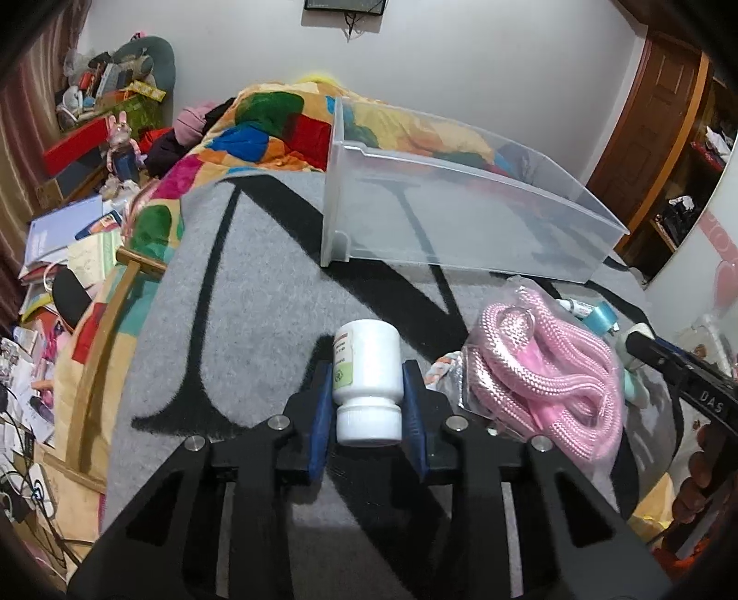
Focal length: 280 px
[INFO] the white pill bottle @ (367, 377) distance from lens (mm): 99
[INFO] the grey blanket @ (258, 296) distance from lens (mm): 146
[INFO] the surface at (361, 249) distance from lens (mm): 171
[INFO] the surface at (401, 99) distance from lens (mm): 1352
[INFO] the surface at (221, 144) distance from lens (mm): 483
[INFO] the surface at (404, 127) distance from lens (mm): 241
